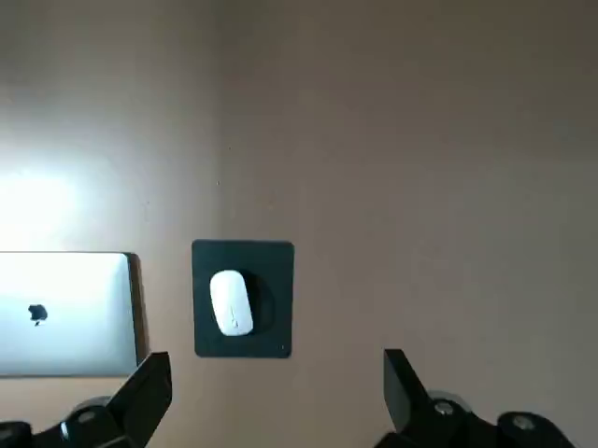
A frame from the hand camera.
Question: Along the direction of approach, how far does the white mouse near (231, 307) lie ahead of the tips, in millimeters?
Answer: 401 mm.

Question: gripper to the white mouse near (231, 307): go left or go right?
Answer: Left.

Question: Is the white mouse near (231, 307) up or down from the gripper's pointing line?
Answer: Down.

